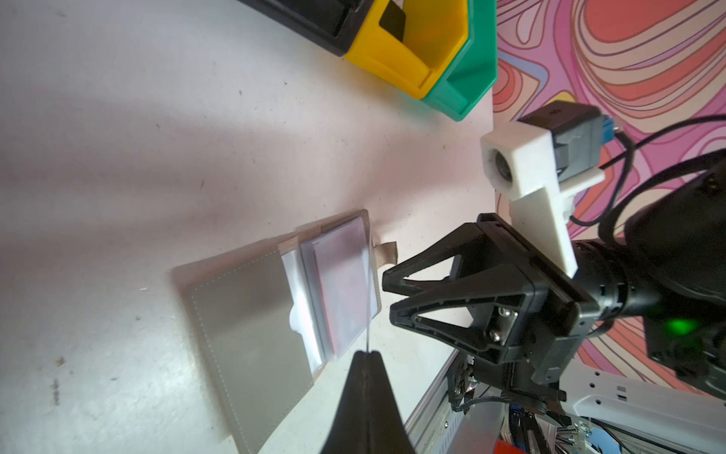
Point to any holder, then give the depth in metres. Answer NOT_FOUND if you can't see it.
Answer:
252,334, 0.154m
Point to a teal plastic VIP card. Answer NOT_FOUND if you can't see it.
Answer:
NOT_FOUND
